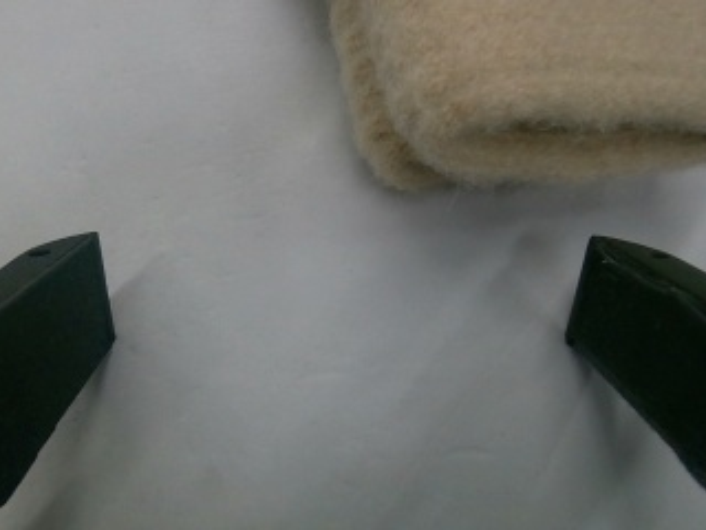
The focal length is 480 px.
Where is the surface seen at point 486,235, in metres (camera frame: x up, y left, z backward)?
(0.007, -0.030, -0.111)

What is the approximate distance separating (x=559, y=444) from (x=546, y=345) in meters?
0.02

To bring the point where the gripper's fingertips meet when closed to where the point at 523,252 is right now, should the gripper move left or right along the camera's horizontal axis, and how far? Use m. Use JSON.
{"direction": "right", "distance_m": 0.038}

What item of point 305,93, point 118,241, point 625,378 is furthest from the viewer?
point 305,93

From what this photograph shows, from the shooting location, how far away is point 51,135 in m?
0.11

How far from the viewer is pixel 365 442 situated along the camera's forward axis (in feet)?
0.29

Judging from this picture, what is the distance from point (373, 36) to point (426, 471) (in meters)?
0.08

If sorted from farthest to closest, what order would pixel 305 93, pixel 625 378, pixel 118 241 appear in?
pixel 305 93
pixel 118 241
pixel 625 378

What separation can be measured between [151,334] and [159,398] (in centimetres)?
1.3

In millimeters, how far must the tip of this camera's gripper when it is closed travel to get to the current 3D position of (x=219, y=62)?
67

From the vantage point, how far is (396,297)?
10.2cm

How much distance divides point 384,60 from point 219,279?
55mm

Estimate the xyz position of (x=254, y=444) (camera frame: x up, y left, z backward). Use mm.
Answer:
(-33, 18, -87)

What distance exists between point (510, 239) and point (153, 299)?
7.9 centimetres

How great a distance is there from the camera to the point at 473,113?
82mm

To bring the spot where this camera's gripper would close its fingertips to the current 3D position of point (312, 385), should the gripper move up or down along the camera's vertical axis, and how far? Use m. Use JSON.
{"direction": "down", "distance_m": 0.021}

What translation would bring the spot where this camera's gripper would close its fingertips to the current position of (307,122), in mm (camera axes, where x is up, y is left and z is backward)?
(38, 11, -7)

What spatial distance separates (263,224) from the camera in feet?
0.35

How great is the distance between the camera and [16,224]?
100 millimetres

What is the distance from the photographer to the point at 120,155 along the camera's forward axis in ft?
0.36

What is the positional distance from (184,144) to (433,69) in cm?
6.2

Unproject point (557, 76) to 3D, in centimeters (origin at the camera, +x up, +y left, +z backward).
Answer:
(3.1, -3.3, -8.0)

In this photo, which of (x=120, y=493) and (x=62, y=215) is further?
(x=62, y=215)

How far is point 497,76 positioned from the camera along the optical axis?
0.266 ft

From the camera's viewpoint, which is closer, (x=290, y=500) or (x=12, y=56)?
(x=290, y=500)

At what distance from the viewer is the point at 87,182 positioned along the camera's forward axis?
106 millimetres

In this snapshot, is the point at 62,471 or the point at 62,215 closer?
the point at 62,471
